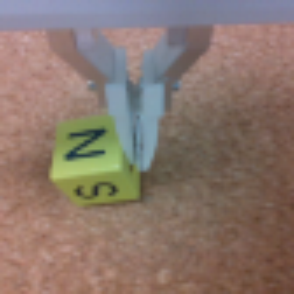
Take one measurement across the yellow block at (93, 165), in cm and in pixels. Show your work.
True size ≈ 4.0 cm
Endpoints: (88, 121), (97, 201)
Size in pixels = √((97 − 88)² + (201 − 121)²) = 81 px
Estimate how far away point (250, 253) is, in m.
0.18
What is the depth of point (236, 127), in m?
0.22
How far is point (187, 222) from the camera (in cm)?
18.9
